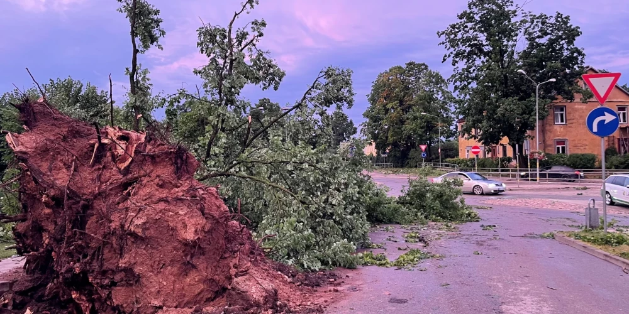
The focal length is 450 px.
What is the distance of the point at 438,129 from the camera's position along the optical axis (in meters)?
56.1

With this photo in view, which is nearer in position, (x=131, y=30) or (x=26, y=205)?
(x=26, y=205)

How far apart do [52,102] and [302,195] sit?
4.51 metres

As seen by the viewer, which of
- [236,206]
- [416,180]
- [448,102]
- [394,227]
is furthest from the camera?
[448,102]

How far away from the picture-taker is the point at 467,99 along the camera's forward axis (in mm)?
39812

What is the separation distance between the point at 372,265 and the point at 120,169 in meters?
4.80

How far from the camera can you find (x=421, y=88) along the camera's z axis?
58.1 m

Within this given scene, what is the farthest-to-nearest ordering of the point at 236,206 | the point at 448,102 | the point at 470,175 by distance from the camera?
1. the point at 448,102
2. the point at 470,175
3. the point at 236,206

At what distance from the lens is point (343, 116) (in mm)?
10578

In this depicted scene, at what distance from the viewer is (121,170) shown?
5.34 meters

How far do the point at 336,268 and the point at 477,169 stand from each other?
3846 centimetres

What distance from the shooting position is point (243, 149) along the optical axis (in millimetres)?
9086

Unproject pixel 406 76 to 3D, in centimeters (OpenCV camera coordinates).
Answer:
(1234, -1074, 5994)

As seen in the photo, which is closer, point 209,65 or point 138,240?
point 138,240

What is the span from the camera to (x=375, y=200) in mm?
13477

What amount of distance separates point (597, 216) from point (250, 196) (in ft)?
28.1

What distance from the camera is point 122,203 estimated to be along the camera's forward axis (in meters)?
5.02

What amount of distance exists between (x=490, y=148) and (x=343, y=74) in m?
38.6

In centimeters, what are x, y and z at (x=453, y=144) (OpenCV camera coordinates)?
(2304, -214, 7438)

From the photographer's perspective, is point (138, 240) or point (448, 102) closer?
point (138, 240)

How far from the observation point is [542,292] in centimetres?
616

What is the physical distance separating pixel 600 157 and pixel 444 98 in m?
20.5

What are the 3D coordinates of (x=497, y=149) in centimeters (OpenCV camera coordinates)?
(2229, -88, 5462)
